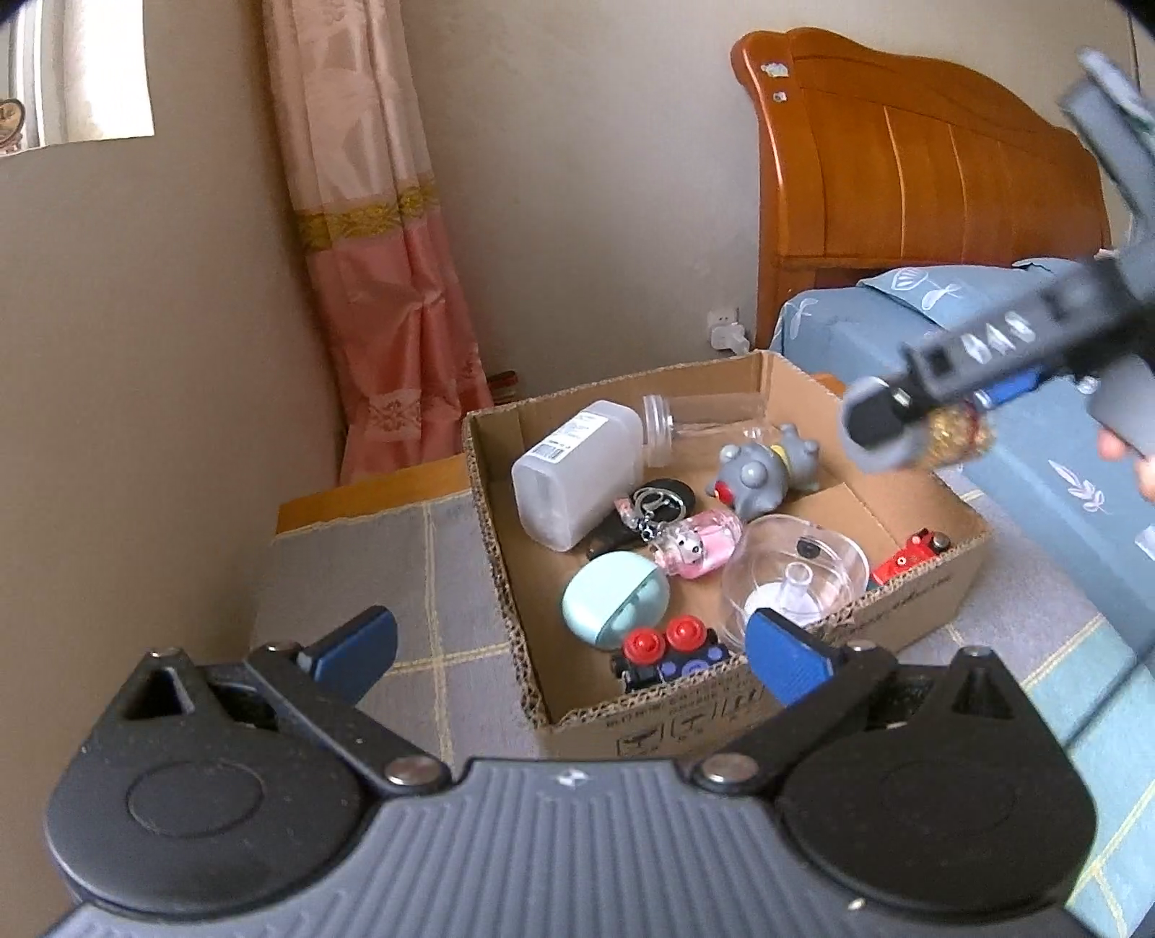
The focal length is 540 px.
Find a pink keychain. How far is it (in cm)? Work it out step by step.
Position in the image: (697, 549)
Edge pixels: (687, 518), (709, 572)
Span in pixels = sqrt((709 - 687)^2 + (572 - 518)^2) = 58 px
Physical span ≈ 3.3 cm
Depth = focal length * physical span / span in pixels = 540 * 3.3 / 58 = 30.7 cm
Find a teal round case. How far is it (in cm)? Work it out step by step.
Position in the image: (614, 599)
Edge pixels: (569, 629), (660, 568)
Span in pixels = sqrt((660 - 569)^2 + (629 - 568)^2) = 110 px
Physical span ≈ 5.8 cm
Depth = focal length * physical span / span in pixels = 540 * 5.8 / 110 = 28.5 cm
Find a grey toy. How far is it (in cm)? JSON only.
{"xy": [762, 473], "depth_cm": 31.9}
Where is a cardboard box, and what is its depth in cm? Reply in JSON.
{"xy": [686, 729], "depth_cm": 20.8}
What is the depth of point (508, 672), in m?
0.286
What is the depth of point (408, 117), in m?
0.631
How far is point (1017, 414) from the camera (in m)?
0.625
